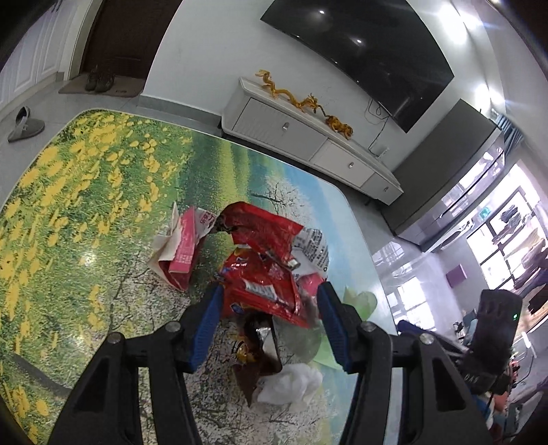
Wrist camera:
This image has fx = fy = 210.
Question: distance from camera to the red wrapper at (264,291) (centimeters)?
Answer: 12.5 cm

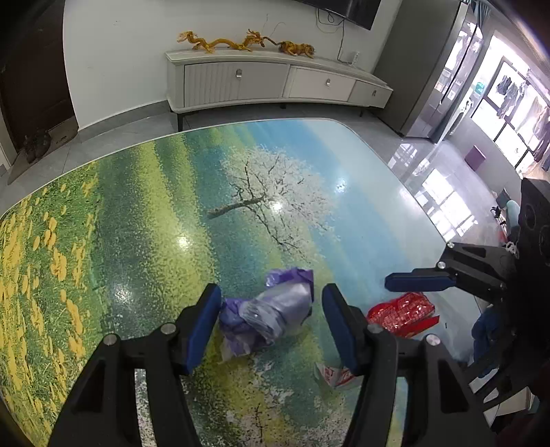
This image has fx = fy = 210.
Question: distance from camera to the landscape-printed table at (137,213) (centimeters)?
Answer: 15.0 cm

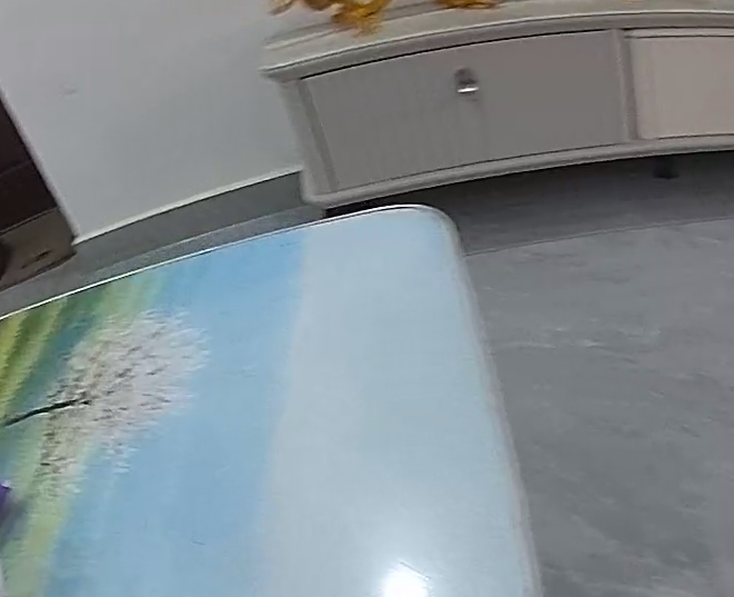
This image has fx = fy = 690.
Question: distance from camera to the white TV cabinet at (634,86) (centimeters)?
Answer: 119.7 cm

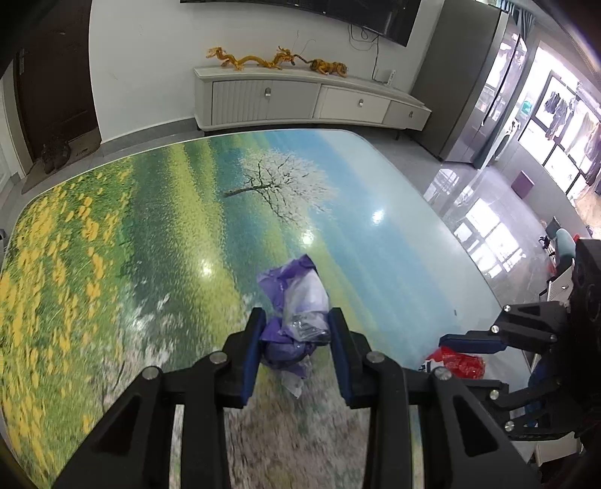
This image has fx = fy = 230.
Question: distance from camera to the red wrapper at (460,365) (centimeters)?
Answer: 12.8 cm

